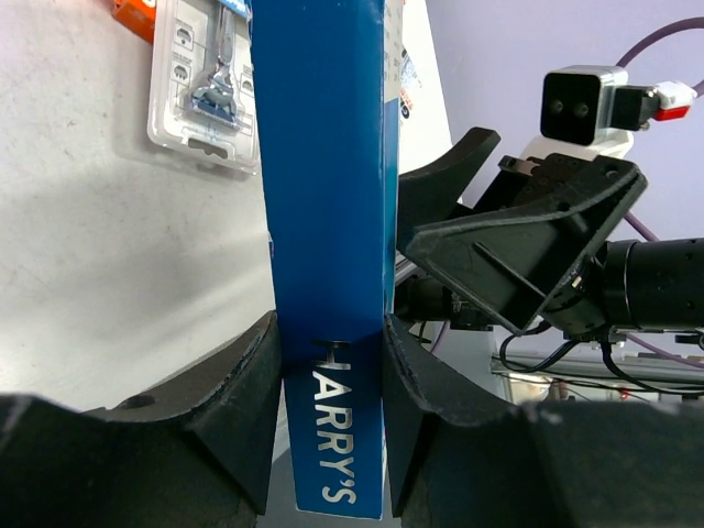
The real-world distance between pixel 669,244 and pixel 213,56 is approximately 34.8 cm.
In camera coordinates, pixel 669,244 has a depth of 25.7 cm.
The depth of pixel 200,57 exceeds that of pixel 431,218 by 5.2 cm.
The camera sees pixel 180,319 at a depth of 34.2 cm.
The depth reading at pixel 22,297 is 26.0 cm.
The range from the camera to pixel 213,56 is 34.1 cm.
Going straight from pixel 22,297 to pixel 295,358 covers 21.8 cm.
